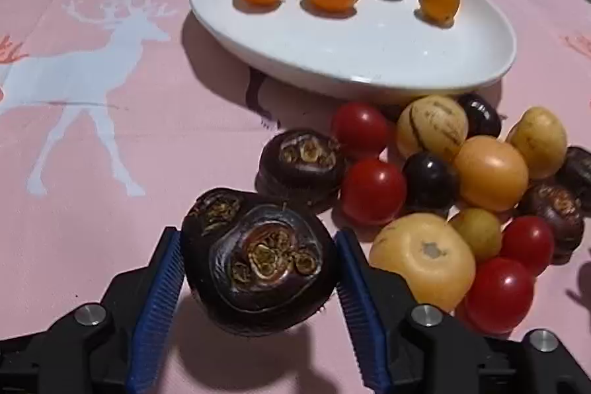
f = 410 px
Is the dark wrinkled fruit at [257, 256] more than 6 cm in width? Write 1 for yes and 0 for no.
0

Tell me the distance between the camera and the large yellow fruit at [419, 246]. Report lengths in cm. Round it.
~14 cm.

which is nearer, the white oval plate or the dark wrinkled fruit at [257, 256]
The dark wrinkled fruit.

